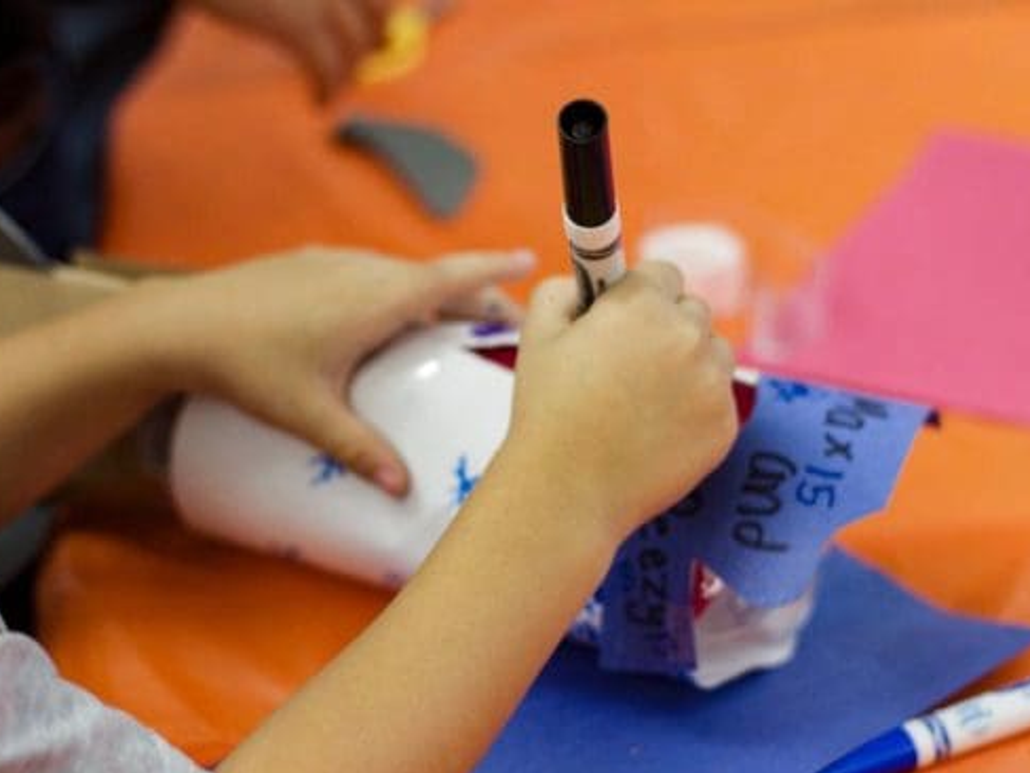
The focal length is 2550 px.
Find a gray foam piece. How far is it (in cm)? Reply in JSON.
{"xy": [416, 159], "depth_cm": 118.2}
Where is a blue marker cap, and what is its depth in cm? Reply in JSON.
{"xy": [857, 769], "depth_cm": 80.6}
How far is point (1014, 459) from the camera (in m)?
0.951
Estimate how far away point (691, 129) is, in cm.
117.8
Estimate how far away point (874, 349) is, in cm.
103.1
